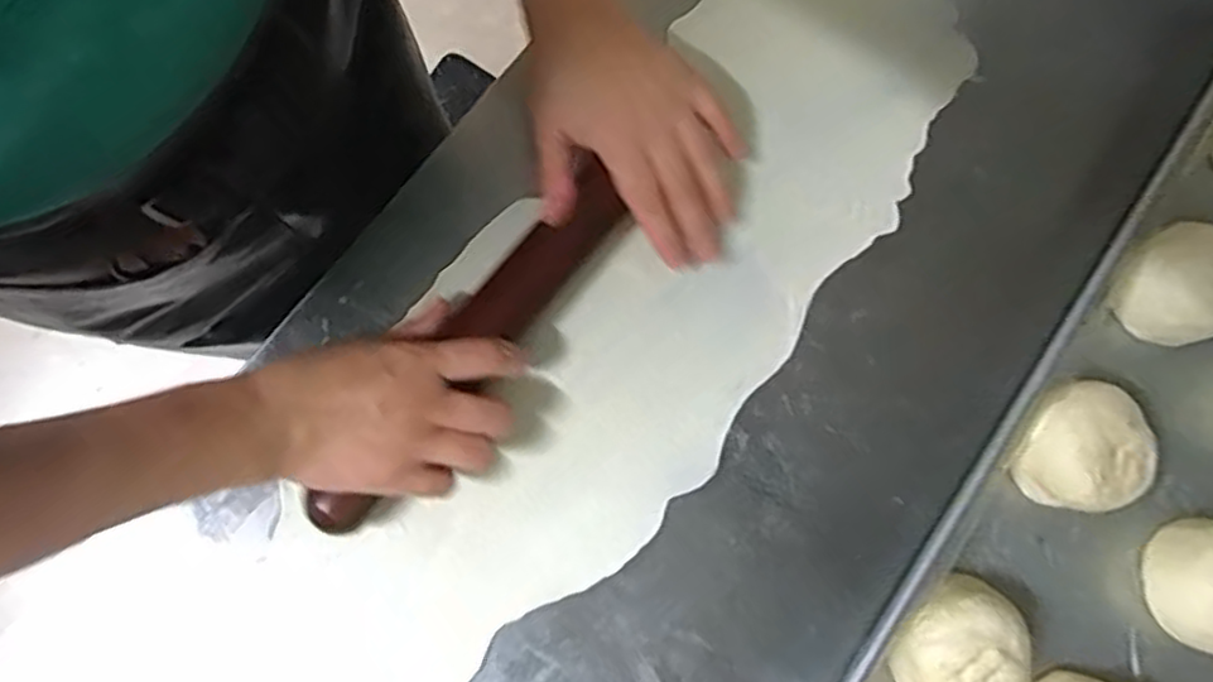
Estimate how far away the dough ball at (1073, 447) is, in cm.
45.4
